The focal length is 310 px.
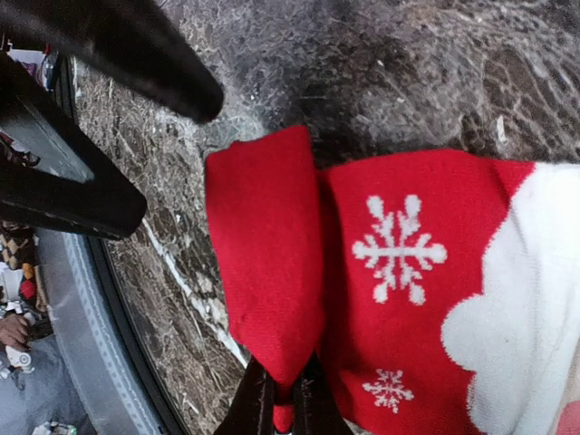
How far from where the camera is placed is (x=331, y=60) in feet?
0.264

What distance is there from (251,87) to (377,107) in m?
0.046

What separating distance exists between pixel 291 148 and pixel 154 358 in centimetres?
17.4

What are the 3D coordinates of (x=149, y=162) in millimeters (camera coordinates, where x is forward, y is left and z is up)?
(148, 68, 28)

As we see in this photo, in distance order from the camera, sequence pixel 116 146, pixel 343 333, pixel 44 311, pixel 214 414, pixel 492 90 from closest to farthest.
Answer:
1. pixel 492 90
2. pixel 343 333
3. pixel 214 414
4. pixel 116 146
5. pixel 44 311

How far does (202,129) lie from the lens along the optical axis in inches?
4.64

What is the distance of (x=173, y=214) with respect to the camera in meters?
0.138

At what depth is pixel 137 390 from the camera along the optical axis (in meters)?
0.211

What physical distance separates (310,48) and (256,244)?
0.197ft

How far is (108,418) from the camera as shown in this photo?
323mm

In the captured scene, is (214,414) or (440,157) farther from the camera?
(214,414)

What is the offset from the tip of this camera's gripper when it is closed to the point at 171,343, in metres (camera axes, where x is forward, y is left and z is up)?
(0.064, 0.062, -0.019)

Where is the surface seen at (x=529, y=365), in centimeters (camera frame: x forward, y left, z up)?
(5.0, -5.7, -3.4)

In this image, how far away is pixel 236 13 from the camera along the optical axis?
10.0 centimetres

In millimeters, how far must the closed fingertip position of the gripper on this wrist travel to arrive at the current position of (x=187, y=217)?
76

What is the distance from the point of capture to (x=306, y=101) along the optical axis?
87 mm

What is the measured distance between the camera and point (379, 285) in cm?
7.0

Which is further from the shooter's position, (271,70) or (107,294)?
(107,294)

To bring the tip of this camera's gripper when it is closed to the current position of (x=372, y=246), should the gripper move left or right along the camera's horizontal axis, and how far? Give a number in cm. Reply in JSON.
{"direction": "right", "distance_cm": 2.1}

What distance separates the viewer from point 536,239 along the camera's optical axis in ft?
0.161

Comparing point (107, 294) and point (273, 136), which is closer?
point (273, 136)

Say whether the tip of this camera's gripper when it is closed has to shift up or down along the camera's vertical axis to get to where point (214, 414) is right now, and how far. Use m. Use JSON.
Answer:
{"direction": "down", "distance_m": 0.055}

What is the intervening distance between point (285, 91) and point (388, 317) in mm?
71

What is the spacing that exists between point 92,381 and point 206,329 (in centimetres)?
33.4

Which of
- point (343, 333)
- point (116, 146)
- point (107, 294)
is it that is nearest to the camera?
point (343, 333)

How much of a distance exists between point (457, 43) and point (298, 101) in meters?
0.049

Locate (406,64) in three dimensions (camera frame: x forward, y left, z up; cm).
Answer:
(6.8, -3.1, 3.8)
